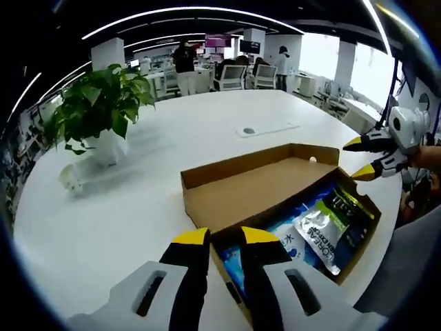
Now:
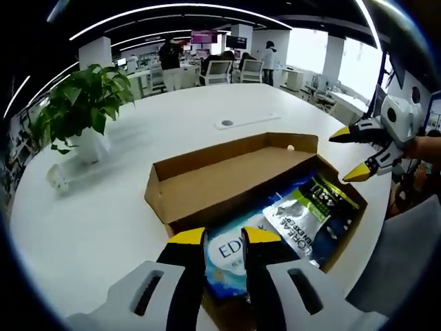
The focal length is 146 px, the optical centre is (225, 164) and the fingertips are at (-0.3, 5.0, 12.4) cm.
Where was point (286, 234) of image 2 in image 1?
[313, 242]
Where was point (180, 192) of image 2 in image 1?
[208, 201]
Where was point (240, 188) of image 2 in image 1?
[273, 200]
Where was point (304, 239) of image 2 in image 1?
[328, 247]
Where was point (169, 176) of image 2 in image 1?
[196, 185]
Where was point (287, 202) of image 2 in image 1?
[313, 212]
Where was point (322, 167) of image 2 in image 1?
[342, 179]
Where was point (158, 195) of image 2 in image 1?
[189, 203]
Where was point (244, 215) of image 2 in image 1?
[274, 224]
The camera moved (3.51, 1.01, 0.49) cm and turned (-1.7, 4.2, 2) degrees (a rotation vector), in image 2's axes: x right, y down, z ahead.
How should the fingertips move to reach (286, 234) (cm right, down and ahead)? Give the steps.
In image 1: (313, 242)
Lens distortion: too large to triangulate
Estimated depth ~ 16.5 cm
Right of the camera ~ 8.1 cm
Down from the camera ~ 9.2 cm
From the fingertips = (right, down, depth) - fingertips = (8.1, 9.2, 16.5) - (-0.3, 5.0, 12.4) = (8.4, 4.2, 4.1) cm
Is that point where the fingertips would close? no
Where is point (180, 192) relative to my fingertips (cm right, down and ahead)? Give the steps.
In image 1: (208, 201)
Lens distortion: too large to triangulate
Estimated depth ~ 21.9 cm
Right of the camera ~ -7.1 cm
Down from the camera ~ 4.3 cm
From the fingertips = (right, down, depth) - fingertips = (-7.1, 4.3, 21.9) - (-0.3, 5.0, 12.4) = (-6.8, -0.7, 9.5) cm
Is that point where the fingertips would close? no
